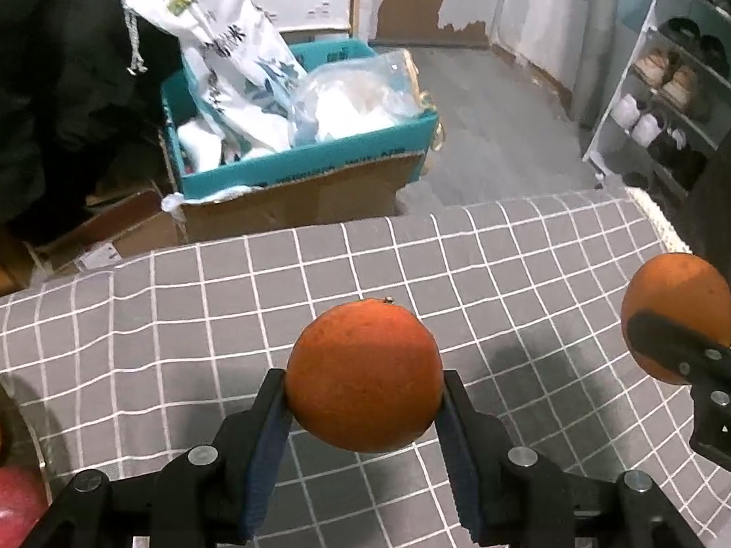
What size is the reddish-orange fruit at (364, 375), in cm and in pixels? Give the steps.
Physical span ≈ 4.1 cm
Edge pixels: (286, 375), (442, 375)
Apparent span = 442 − 286 = 156 px
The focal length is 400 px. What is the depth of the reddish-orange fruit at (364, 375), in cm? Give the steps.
Depth = focal length × physical span ÷ apparent span = 400 × 4.1 ÷ 156 = 10.5 cm
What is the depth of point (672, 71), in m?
0.744
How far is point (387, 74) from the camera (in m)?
0.473
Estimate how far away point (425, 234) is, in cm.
35.2
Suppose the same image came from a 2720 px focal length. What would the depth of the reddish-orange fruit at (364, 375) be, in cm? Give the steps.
Depth = focal length × physical span ÷ apparent span = 2720 × 4.1 ÷ 156 = 71.5 cm
